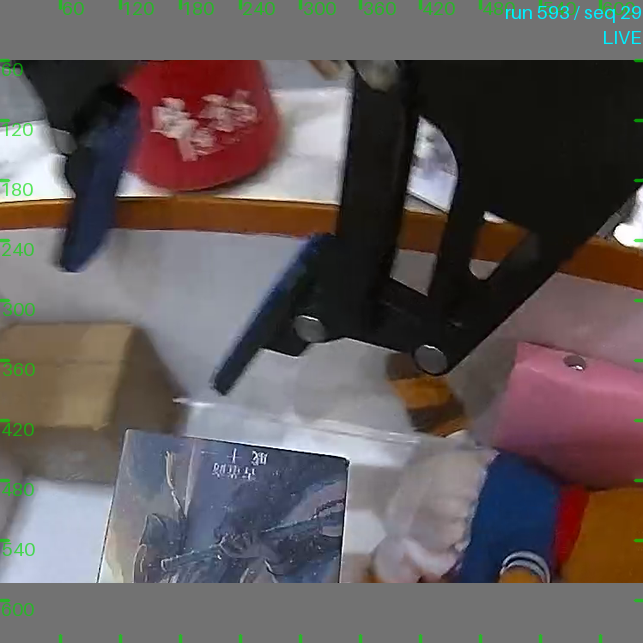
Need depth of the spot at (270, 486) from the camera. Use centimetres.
13
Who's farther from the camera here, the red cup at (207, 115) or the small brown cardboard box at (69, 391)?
red cup
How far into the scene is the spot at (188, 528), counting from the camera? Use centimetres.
12
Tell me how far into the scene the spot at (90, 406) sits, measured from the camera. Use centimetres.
22
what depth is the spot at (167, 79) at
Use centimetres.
30
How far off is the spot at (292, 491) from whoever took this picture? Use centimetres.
13
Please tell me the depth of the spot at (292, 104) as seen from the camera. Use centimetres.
42
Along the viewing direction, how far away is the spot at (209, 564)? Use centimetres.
12
